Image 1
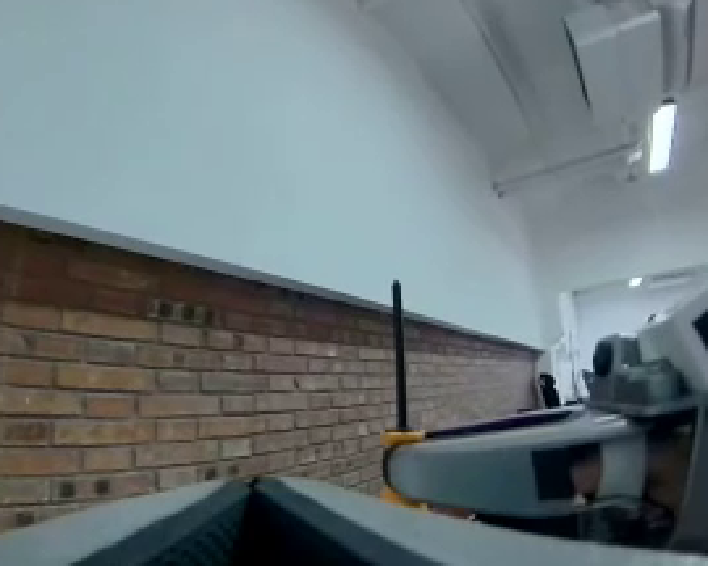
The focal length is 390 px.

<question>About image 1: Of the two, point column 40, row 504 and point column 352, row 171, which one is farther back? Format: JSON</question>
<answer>{"value": "point column 352, row 171"}</answer>
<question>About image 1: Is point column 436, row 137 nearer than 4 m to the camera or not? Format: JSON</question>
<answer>{"value": true}</answer>
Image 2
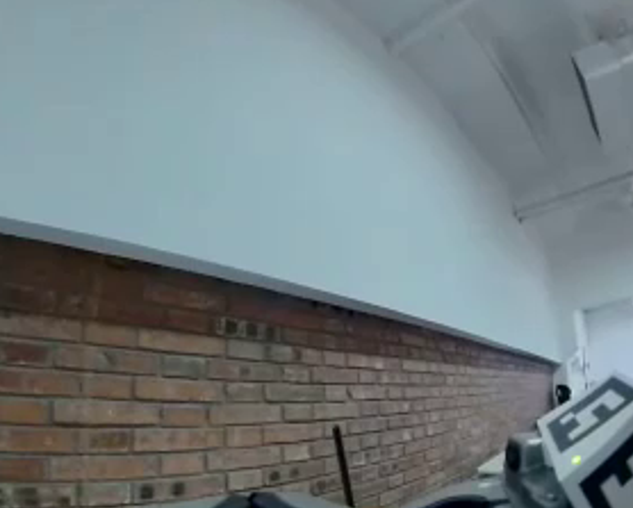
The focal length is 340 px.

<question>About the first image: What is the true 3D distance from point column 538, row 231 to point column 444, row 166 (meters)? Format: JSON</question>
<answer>{"value_m": 3.07}</answer>
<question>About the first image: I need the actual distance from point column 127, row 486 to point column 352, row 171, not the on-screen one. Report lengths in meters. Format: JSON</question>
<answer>{"value_m": 1.24}</answer>
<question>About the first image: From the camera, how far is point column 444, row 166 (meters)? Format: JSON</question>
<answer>{"value_m": 2.48}</answer>
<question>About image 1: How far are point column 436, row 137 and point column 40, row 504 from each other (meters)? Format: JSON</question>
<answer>{"value_m": 2.61}</answer>
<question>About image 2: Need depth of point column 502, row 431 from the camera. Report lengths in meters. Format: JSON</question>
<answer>{"value_m": 2.17}</answer>
